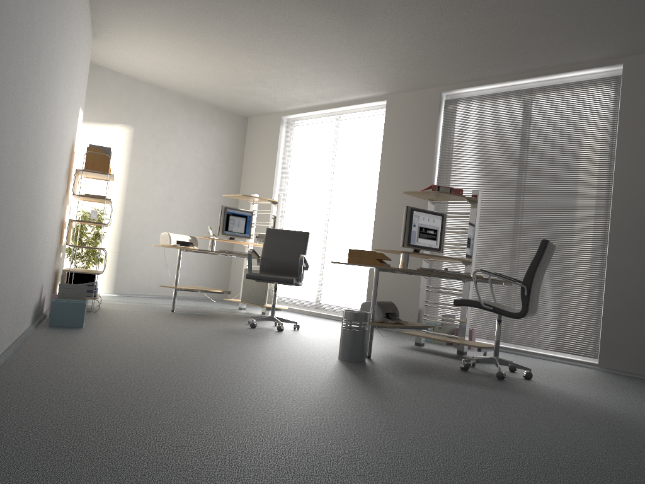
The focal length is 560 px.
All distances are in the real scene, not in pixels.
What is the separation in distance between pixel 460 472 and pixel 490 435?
0.61 metres

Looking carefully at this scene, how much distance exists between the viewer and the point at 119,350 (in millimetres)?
3593

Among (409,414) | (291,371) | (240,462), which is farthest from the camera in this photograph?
(291,371)

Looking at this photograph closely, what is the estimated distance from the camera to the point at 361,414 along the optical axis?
2625 mm

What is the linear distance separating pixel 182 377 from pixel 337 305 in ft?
15.7

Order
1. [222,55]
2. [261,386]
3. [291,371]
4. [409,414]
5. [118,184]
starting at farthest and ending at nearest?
[118,184] → [222,55] → [291,371] → [261,386] → [409,414]

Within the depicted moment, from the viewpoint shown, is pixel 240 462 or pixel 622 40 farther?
pixel 622 40

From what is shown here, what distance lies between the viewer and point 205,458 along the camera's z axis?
184cm

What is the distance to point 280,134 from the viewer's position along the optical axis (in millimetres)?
8623

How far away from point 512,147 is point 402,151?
1.41 metres

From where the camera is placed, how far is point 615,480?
2067 millimetres

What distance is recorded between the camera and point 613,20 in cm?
469

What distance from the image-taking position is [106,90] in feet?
24.2

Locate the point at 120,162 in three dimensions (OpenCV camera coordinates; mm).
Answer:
(-2740, -1081, 7581)

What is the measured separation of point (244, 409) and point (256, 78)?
5.48m

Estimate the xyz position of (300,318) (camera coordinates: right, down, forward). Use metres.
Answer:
(-0.28, 0.98, 7.15)

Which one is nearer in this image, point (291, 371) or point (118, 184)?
point (291, 371)

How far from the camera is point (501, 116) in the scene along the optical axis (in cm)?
623

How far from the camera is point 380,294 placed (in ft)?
23.0

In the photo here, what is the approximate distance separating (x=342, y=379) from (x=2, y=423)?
1.93 meters

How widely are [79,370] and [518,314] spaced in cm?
294

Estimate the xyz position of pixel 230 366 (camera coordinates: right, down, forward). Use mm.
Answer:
(-569, 772, 3468)

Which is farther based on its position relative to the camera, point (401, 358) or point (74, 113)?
point (74, 113)
